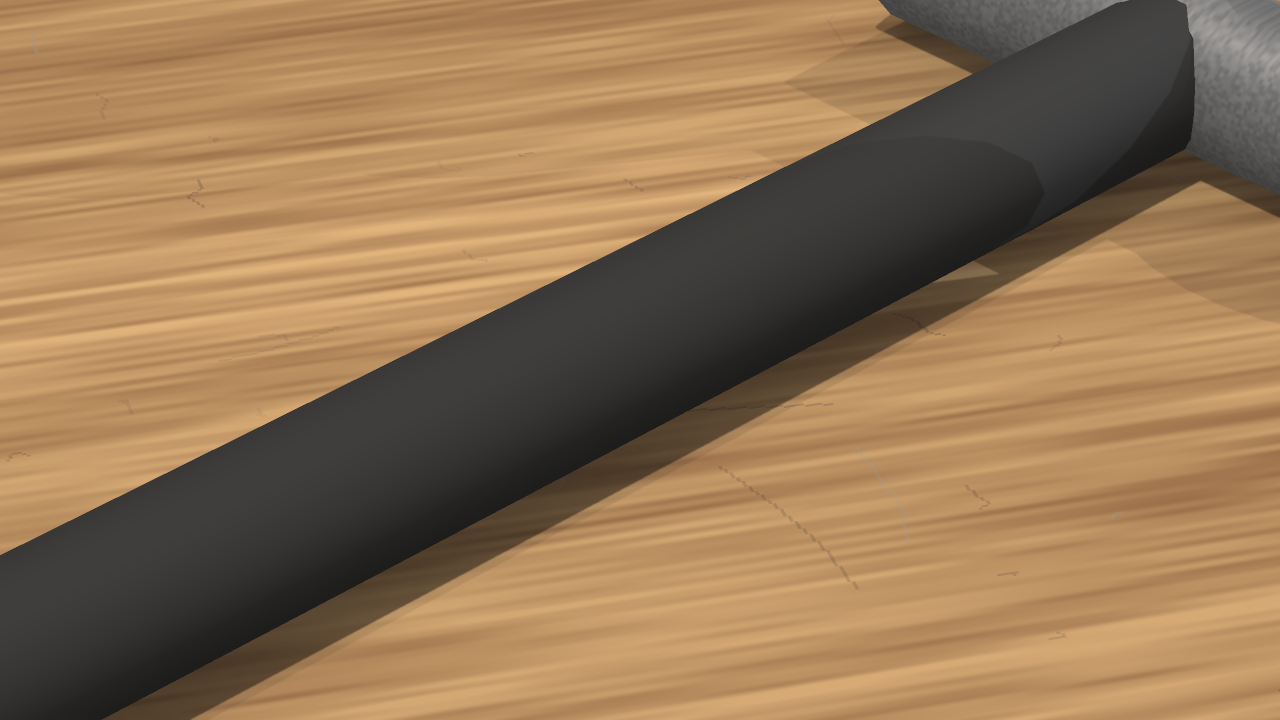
Give me the range from the camera to the spot at (x=997, y=247). Measure in centimeters.
=> 79.2 cm
In three-dimensional space, how far apart are the spot at (x=840, y=618) and the spot at (x=203, y=649)? Measure in centimeters.
=> 8.8 cm
which is nearer, the spot at (x=266, y=166) or the spot at (x=370, y=667)
=> The spot at (x=370, y=667)
Give me the direct distance from the spot at (x=915, y=157) to the spot at (x=266, y=166). Measure in centimeters.
=> 10.8 cm
Tell me the distance between the spot at (x=191, y=174) and the spot at (x=997, y=247). Measure in centimeters.
=> 12.5 cm
Give me the range from the camera to the spot at (x=915, y=157). Measure in centimeters.
=> 77.3 cm
What's the camera's distance to the spot at (x=203, y=649)? Measure in centimeters.
=> 69.0 cm
How much distance separates the camera from the spot at (x=191, y=174)? Measure in centimeters.
=> 81.5 cm
